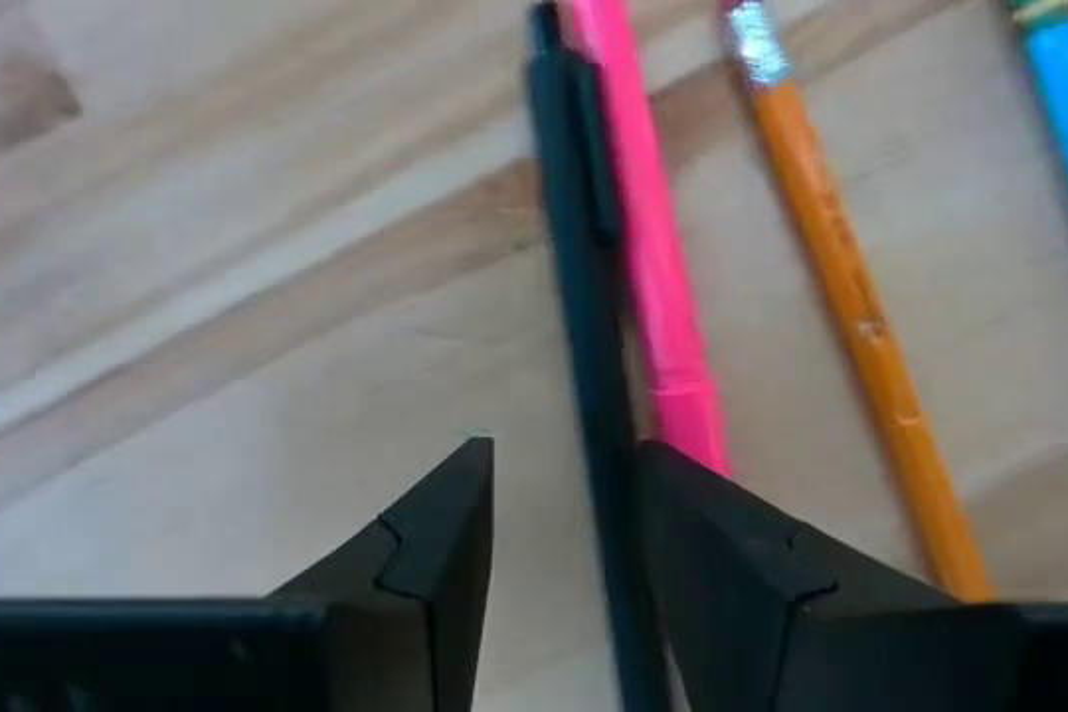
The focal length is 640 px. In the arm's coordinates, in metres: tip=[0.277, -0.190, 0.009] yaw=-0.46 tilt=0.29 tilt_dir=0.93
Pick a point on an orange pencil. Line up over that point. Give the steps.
Orange pencil: pixel (801, 171)
Where the gripper would land: (567, 461)
Offset right in the image ≈ 0.040 m
Offset up in the image ≈ 0.052 m
Image right, in the arm's axes = (cos(yaw), sin(yaw)) = (cos(-0.46), sin(-0.46)) = (0.896, -0.444)
Image up, in the arm's axes = (-sin(yaw), cos(yaw)) = (0.444, 0.896)
Move = offset right * image right + offset up * image up = 0.040 * (0.896, -0.444) + 0.052 * (0.444, 0.896) = (0.059, 0.029) m
New position = tip + move = (0.277, -0.190) + (0.059, 0.029) = (0.336, -0.161) m
Distance to move = sqrt(0.059^2 + 0.029^2) = 0.066 m
Lined up before moving (within 0.02 m)? 0.066 >= 0.02, so no
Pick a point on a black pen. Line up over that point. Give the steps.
Black pen: pixel (564, 107)
Where the gripper would land: (567, 461)
Offset right in the image ≈ -0.002 m
Offset up in the image ≈ 0.062 m
Image right, in the arm's axes = (cos(yaw), sin(yaw)) = (cos(-0.46), sin(-0.46)) = (0.896, -0.444)
Image up, in the arm's axes = (-sin(yaw), cos(yaw)) = (0.444, 0.896)
Move = offset right * image right + offset up * image up = -0.002 * (0.896, -0.444) + 0.062 * (0.444, 0.896) = (0.026, 0.056) m
New position = tip + move = (0.277, -0.190) + (0.026, 0.056) = (0.303, -0.134) m
Distance to move = sqrt(0.026^2 + 0.056^2) = 0.062 m
Lined up before moving (within 0.02 m)? 0.062 >= 0.02, so no
